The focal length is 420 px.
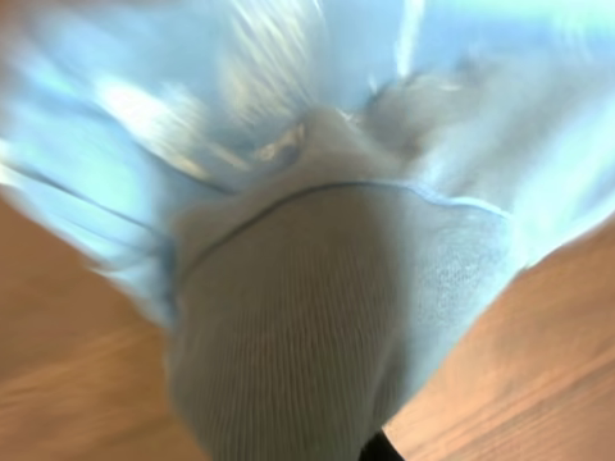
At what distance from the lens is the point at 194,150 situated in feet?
0.87

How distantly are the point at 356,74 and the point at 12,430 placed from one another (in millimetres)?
346

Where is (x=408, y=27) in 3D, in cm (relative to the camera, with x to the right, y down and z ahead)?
(6.3, -12.7, 25.9)

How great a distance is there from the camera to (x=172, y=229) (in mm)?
270

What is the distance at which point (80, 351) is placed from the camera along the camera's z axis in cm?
29.0

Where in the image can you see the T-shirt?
[328,319]

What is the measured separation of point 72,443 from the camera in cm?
30.5

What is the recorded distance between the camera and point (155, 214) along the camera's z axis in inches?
10.67

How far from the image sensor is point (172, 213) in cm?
27.0

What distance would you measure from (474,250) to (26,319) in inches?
12.06

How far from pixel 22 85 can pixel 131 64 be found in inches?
2.60

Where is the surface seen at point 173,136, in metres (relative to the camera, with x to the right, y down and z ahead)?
(-0.085, -0.060, 0.265)

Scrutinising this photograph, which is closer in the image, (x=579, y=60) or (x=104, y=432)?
(x=579, y=60)

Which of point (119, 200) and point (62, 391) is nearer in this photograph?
point (119, 200)

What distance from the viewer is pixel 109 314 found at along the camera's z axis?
285 mm

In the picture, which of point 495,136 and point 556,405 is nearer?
point 495,136

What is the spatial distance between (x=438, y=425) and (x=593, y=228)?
18.4 centimetres

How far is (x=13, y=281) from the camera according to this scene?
0.28 m
